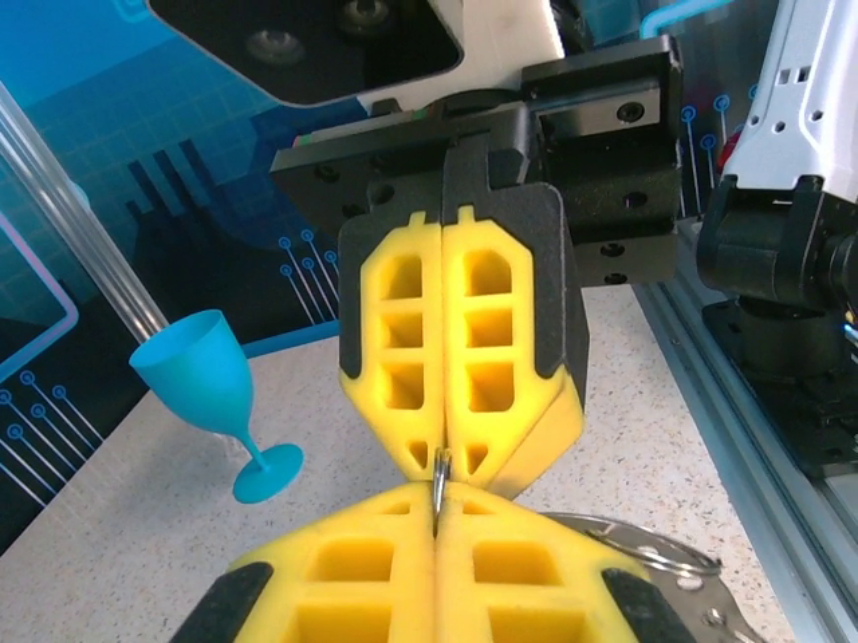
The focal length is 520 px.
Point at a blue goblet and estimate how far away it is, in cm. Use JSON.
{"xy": [192, 365], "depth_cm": 41.0}
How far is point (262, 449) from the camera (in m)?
0.552
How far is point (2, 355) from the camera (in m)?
0.617
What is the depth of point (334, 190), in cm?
13.6
